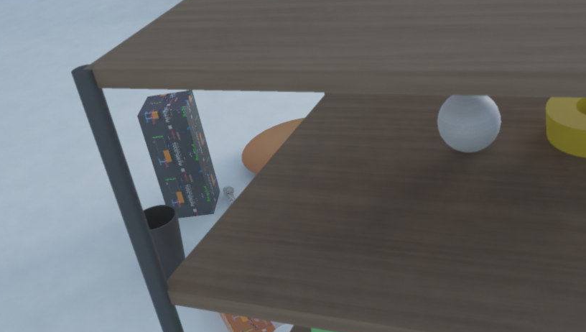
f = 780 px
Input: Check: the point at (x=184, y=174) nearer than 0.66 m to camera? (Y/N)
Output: N
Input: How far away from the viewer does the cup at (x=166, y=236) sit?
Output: 1.14 m
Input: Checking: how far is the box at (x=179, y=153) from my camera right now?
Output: 1.26 m
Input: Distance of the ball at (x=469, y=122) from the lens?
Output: 0.49 m
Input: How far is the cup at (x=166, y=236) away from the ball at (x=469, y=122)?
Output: 0.72 m
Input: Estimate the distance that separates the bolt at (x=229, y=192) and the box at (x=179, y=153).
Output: 0.13 m
